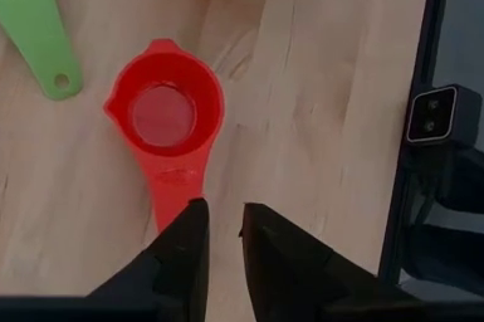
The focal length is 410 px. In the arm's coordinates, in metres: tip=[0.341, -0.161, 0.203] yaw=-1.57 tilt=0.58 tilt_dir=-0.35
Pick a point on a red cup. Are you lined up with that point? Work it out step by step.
Red cup: at (165, 117)
Going straight down, the gripper lands at: (148, 230)
Gap right in the image ≈ 0.009 m
Gap up in the image ≈ 0.085 m
Image right, in the arm's axes = (cos(yaw), sin(yaw)) = (cos(-1.57), sin(-1.57)) = (0.001, -1.000)
Image up, in the arm's axes = (-sin(yaw), cos(yaw)) = (1.000, 0.001)
Move = gap right * image right + gap up * image up = 0.009 * (0.001, -1.000) + 0.085 * (1.000, 0.001) = (0.085, -0.009) m
Goal = tip + move = (0.341, -0.161) + (0.085, -0.009) = (0.426, -0.170) m
Length of the move = sqrt(0.085^2 + (-0.009)^2) = 0.085 m
Lined up (within 0.02 m)? 0.085 >= 0.02, so no
